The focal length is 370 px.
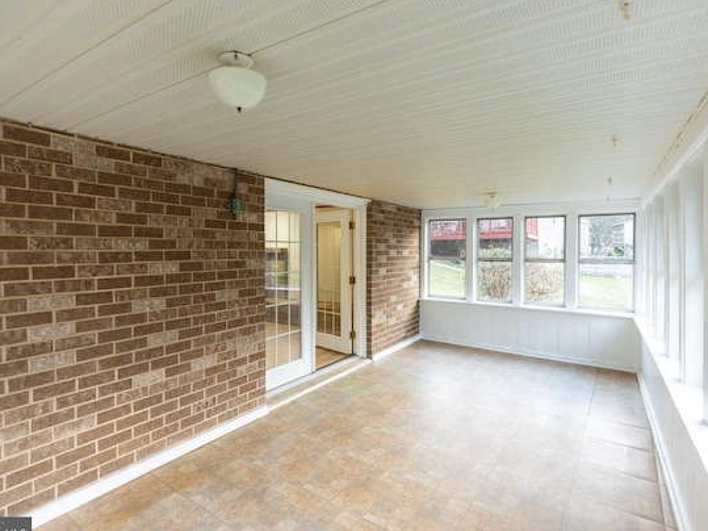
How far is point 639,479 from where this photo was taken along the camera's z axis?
2565 millimetres

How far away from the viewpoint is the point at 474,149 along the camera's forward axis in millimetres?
2615

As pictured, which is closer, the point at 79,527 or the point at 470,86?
the point at 470,86

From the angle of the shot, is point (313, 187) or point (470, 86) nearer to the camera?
point (470, 86)

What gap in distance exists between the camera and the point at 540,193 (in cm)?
459

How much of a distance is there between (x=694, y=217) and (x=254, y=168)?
3286mm

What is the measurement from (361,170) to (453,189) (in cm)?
149

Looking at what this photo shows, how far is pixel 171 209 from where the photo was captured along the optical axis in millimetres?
2860

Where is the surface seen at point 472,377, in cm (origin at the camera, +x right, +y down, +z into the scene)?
(148, 140, 461)

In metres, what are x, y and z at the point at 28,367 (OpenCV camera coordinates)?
(-1.85, 0.58, 2.16)

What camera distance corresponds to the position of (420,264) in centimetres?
654

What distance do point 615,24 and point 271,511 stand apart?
2855 millimetres

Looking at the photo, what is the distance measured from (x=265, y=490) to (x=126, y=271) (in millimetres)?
1751

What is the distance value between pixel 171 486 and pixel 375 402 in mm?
1982

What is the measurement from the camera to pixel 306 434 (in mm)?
3233

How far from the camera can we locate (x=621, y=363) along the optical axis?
4.89 metres

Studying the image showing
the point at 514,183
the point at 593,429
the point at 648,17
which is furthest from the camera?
the point at 514,183

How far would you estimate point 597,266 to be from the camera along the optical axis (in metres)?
5.23

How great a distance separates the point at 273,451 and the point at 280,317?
60.0 inches

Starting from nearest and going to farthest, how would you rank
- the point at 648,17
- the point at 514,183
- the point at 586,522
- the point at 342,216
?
the point at 648,17
the point at 586,522
the point at 514,183
the point at 342,216

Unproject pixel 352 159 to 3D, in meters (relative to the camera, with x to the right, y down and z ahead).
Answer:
(-0.01, -0.85, 3.00)

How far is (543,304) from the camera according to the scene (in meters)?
5.64

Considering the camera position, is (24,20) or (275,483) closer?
(24,20)
